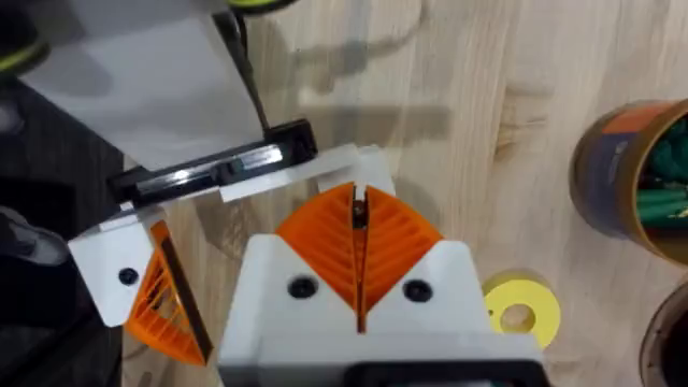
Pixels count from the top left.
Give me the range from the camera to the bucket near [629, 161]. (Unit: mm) 306 millimetres
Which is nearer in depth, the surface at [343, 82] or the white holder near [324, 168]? The white holder near [324, 168]
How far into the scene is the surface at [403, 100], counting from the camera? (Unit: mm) 378 millimetres
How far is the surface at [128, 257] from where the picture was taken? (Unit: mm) 213 millimetres
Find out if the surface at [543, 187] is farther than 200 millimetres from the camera Yes
